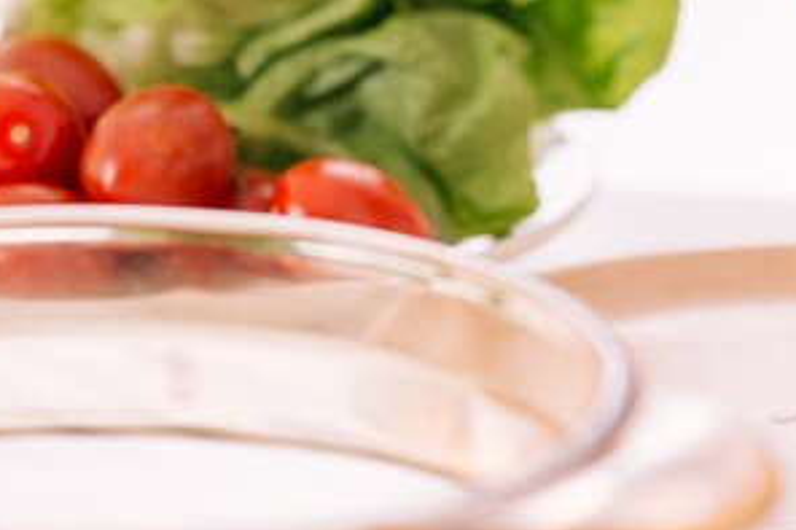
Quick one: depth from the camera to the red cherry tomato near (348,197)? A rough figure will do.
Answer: 74 cm.
